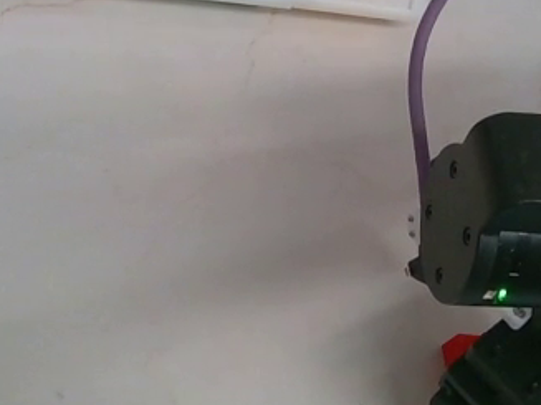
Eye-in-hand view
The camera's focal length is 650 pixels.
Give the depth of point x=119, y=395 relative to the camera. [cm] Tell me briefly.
Point x=119, y=395 is at a depth of 32.0 centimeters.
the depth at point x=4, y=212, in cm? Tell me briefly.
The estimated depth of point x=4, y=212 from the camera is 35.0 centimeters.
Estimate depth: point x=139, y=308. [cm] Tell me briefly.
Point x=139, y=308 lies at roughly 34.6 centimeters from the camera.
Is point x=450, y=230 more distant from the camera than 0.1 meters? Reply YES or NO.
YES.
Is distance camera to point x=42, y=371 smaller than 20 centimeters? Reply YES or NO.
NO.
